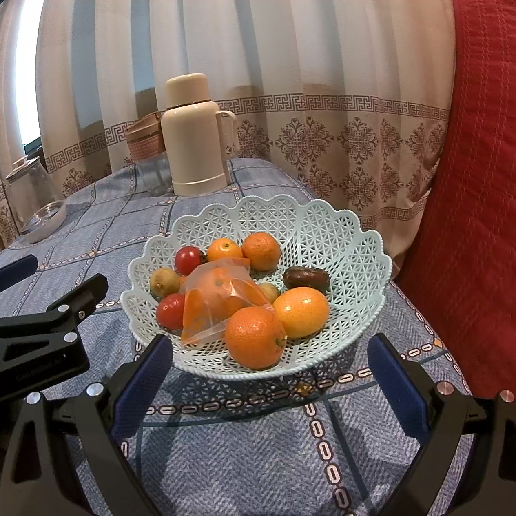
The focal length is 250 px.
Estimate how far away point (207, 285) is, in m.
0.179
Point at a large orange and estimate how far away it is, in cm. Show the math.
Location: (255, 335)
Endpoints: (228, 350), (282, 325)
Size in the image = √((282 − 228)² + (350 − 325)²) = 60 px
True size ≈ 3.6 cm
Depth = focal length × true size / size in the image = 250 × 3.6 / 60 = 15.0 cm
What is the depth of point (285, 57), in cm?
48.4
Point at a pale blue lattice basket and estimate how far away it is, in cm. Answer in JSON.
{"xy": [314, 234], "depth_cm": 26.2}
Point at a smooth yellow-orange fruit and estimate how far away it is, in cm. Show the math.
Location: (303, 308)
Endpoints: (291, 289), (315, 332)
Size in the image = √((315 − 291)² + (332 − 289)²) = 49 px
True size ≈ 3.6 cm
Depth = focal length × true size / size in the image = 250 × 3.6 / 49 = 18.4 cm
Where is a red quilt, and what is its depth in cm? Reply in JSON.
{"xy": [482, 282], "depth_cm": 63.1}
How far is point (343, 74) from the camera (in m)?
0.548
